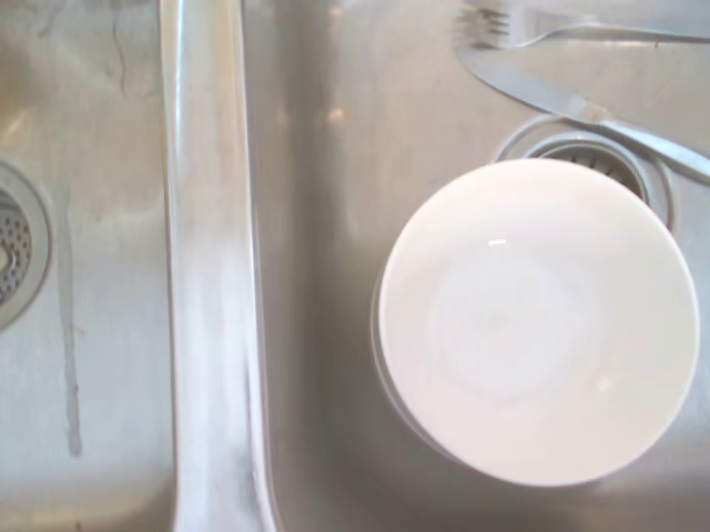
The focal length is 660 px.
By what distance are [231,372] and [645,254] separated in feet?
0.711

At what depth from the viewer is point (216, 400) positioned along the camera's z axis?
21.6 cm

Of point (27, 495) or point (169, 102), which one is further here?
point (27, 495)

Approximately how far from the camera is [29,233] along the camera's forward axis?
1.361 ft

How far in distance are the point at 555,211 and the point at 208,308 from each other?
7.60 inches

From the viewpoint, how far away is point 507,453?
31.3cm

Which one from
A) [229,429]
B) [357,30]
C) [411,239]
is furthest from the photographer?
[357,30]

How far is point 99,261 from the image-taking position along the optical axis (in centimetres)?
41.4

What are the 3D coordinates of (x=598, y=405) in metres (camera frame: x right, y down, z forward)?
(0.115, 0.066, 0.329)

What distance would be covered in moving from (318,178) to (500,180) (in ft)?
0.434

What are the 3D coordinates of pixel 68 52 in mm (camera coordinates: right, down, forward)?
(-187, -137, 423)

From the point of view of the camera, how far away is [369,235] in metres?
0.419

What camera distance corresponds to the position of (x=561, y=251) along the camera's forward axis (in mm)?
345

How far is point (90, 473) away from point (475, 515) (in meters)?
0.233

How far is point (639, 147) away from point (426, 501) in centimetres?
25.9

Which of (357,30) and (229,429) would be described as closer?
(229,429)

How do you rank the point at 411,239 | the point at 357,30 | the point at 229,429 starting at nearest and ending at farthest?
the point at 229,429 < the point at 411,239 < the point at 357,30

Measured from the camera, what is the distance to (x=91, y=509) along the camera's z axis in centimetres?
40.1

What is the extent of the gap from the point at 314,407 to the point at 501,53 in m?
0.253

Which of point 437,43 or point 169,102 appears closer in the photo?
point 169,102

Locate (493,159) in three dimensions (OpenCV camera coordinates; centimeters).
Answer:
(8.2, -7.1, 42.5)

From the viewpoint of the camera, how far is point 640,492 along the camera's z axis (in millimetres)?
406

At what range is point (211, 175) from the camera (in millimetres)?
225
